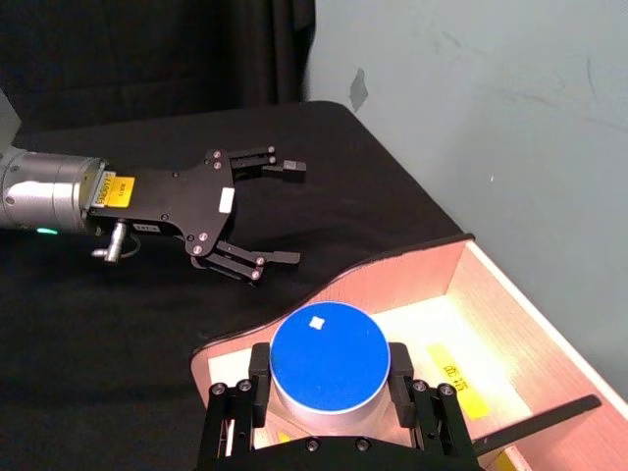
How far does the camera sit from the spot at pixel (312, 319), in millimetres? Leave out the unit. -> 160
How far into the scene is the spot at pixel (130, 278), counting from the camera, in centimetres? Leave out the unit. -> 40.0
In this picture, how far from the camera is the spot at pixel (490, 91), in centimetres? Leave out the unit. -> 38.9
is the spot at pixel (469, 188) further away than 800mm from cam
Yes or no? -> no
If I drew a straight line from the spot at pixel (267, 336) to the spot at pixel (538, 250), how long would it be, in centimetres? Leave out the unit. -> 28.3
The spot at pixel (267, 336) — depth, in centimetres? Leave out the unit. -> 24.7
